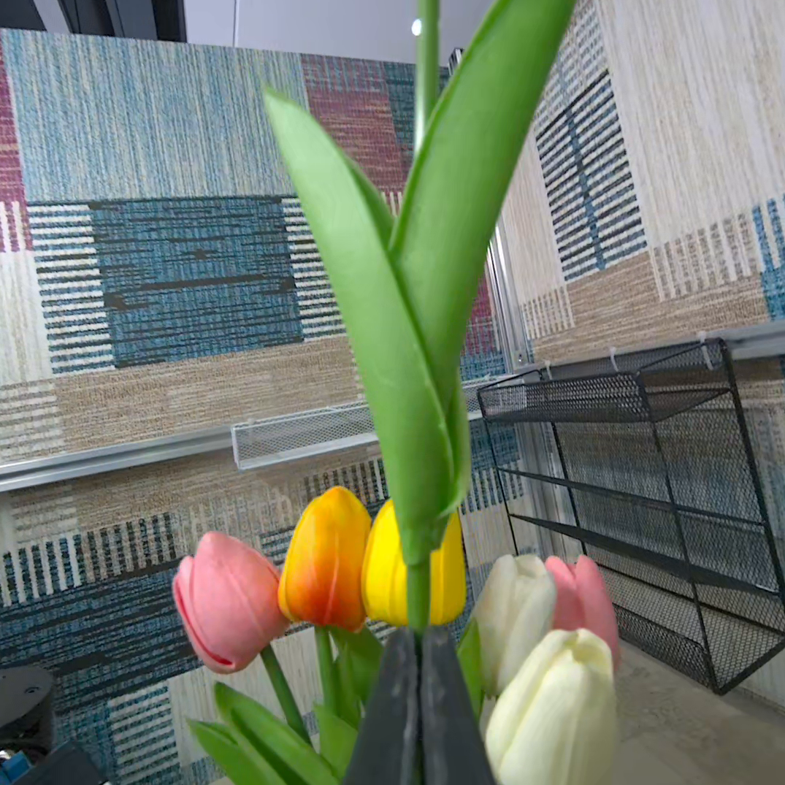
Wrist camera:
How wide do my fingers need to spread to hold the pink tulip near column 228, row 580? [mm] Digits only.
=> 43
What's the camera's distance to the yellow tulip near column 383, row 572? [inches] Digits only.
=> 6.3
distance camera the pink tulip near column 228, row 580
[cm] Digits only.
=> 17.1
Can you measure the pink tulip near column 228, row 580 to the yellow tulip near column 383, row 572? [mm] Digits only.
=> 56
